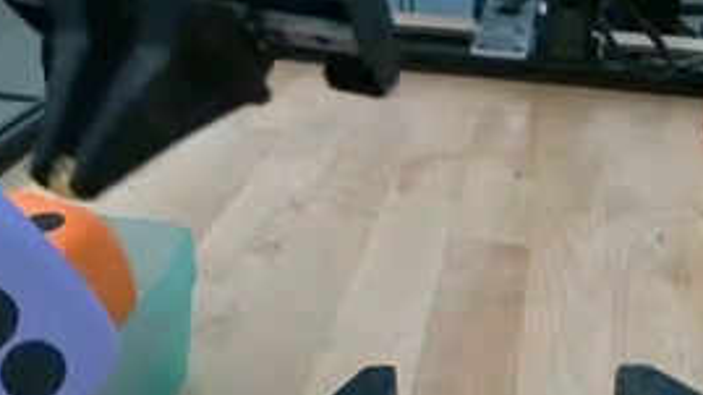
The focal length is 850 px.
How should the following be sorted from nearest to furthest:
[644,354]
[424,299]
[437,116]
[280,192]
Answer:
[644,354]
[424,299]
[280,192]
[437,116]

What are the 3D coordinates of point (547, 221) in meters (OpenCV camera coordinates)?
(0.123, 0.015, 0.521)

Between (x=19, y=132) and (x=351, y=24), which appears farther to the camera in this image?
(x=19, y=132)

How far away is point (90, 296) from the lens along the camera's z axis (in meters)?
0.227

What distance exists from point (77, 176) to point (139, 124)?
1.09 inches

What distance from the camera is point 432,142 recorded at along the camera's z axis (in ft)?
2.054

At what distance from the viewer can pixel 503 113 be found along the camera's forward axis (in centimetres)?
67.3

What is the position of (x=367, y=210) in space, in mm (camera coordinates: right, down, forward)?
(11, 9, 532)

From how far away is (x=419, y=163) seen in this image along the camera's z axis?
23.39 inches

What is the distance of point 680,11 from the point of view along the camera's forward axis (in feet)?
3.281

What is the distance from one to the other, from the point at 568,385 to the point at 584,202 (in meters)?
0.188

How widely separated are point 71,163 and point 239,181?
264 millimetres

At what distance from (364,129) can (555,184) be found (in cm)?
15.6

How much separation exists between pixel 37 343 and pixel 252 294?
23.8 centimetres

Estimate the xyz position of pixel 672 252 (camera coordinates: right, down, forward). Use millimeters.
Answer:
(191, 33, 487)

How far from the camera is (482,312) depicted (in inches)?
17.12

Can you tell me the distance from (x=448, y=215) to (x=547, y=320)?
0.120 metres

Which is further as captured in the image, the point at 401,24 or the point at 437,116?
the point at 401,24

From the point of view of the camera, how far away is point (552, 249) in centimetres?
48.8

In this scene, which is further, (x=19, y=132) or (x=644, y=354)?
(x=19, y=132)

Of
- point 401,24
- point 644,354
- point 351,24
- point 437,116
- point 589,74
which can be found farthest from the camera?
point 401,24

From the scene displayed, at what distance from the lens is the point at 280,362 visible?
15.77 inches

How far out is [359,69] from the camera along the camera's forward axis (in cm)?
31.6
